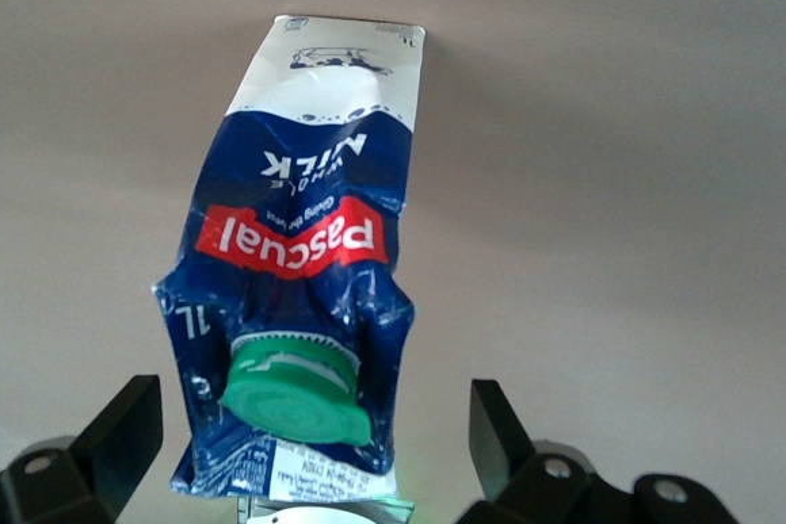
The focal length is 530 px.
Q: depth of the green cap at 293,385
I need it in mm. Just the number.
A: 110
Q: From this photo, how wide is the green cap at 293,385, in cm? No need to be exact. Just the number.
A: 3
